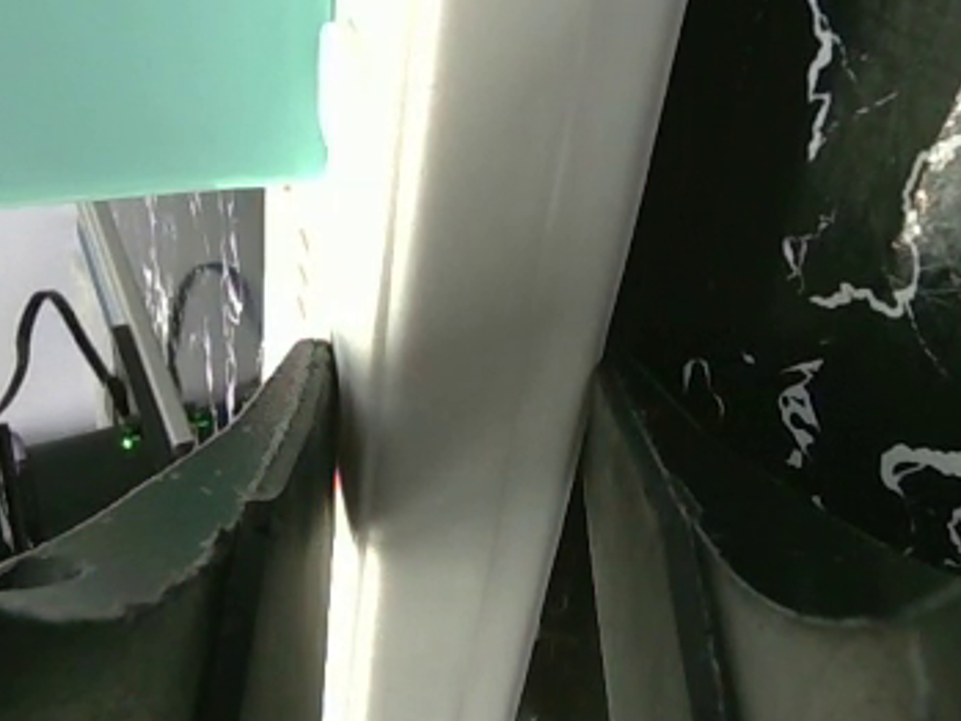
Suppose the robot picks up the teal plug, then the socket. Which way does its hand move between the picks, left or right?
(A) right (B) left
A

With the least rotation, the arm should get the teal plug off the edge of the image. Should the camera yaw right or left?
(A) left (B) right
B

